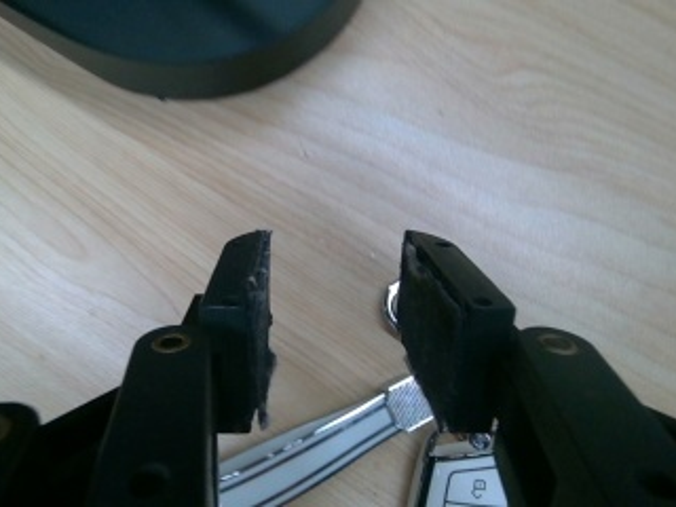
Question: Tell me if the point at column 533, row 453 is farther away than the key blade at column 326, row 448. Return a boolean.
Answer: false

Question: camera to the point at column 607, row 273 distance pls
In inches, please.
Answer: ~7.3 in

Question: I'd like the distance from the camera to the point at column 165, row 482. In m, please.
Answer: ~0.047 m

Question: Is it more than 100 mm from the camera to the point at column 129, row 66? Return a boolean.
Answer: true

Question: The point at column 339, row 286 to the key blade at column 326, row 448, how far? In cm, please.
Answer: ~5.7 cm

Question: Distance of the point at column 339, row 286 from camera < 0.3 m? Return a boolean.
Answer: true

